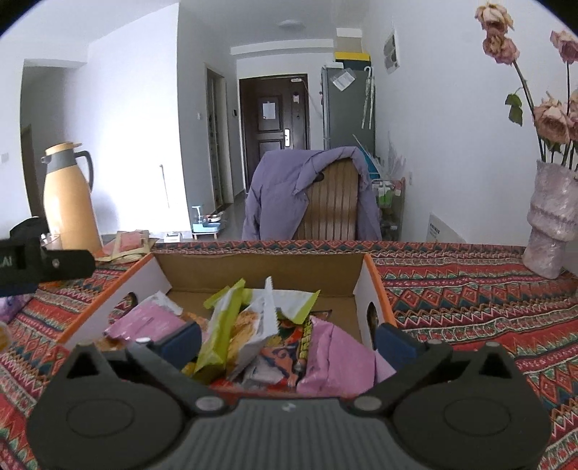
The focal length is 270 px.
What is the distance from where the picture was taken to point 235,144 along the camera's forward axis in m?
4.12

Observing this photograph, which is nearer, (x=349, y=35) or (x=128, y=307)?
(x=128, y=307)

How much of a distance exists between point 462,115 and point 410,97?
0.72 m

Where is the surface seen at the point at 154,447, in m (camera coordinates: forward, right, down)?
(0.038, -0.026, 0.036)

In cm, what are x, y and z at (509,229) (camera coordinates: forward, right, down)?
(66.9, 73.4, -10.7)

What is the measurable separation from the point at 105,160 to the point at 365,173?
296.8 centimetres

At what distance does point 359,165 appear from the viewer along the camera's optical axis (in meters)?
1.01

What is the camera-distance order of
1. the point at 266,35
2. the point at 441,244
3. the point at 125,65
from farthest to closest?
the point at 266,35 > the point at 125,65 > the point at 441,244

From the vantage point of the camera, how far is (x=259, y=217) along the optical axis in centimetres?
116.6

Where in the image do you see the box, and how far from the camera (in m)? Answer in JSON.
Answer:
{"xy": [260, 269], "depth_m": 0.384}

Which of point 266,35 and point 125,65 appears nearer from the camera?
point 125,65

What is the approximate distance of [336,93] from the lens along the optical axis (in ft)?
8.06

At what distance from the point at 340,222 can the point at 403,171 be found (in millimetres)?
1072

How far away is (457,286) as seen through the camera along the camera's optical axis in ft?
1.29

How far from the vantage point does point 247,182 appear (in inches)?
181.79

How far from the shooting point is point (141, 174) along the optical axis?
98.88 inches

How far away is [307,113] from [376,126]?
2067 mm

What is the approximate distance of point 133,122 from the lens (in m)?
2.26
